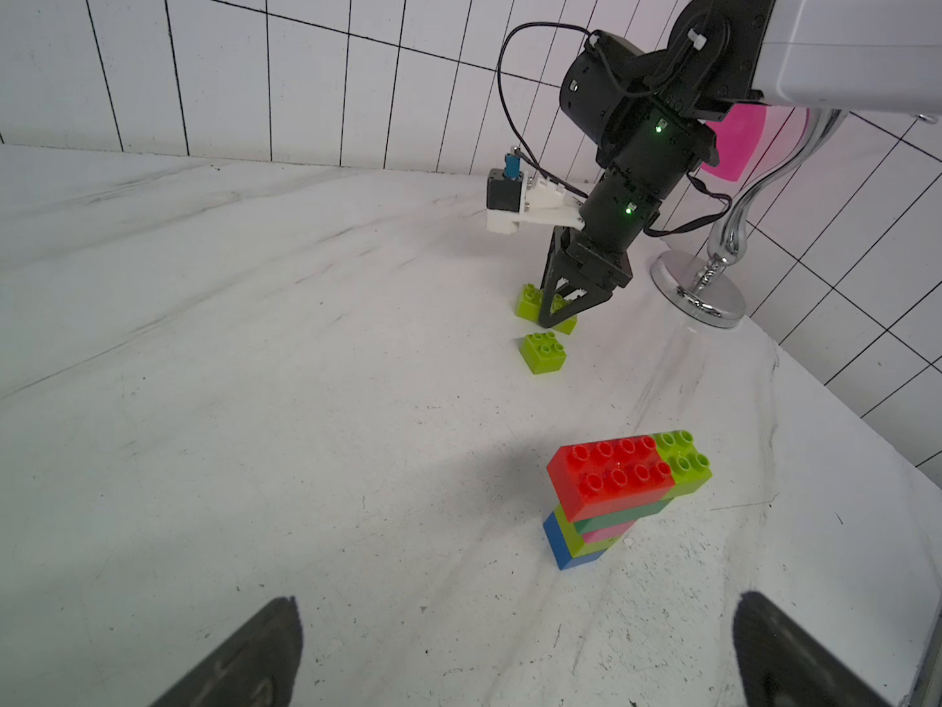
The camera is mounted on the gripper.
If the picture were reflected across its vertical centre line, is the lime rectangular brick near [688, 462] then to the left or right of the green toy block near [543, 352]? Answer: left
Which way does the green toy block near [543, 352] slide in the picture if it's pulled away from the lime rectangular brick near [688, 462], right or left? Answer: left
